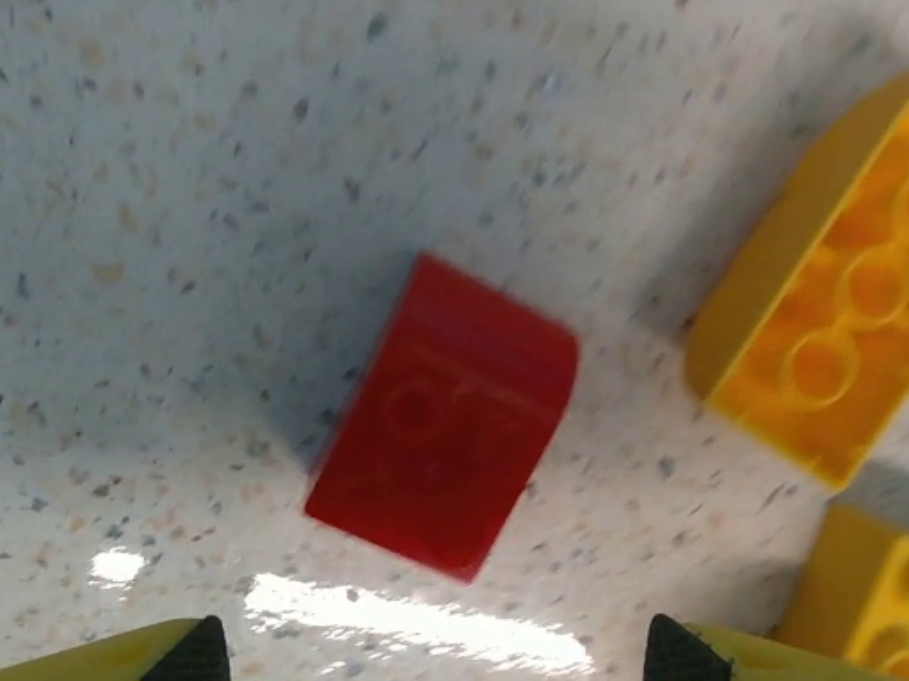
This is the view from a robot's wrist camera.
Tell me the distance between the camera and the red lego at 447,431. Roughly is fine. 111 mm
Give your best guess for how wide the red lego at 447,431 is. Roughly is fine. 31 mm
What's the real length of the red lego at 447,431, longest dimension? Roughly is fine. 48 mm
please estimate depth for the yellow lego at 858,274
Roughly is fine. 112 mm
Can you measure the red lego at 447,431 to the yellow lego at 858,274? Roughly is fine. 72 mm
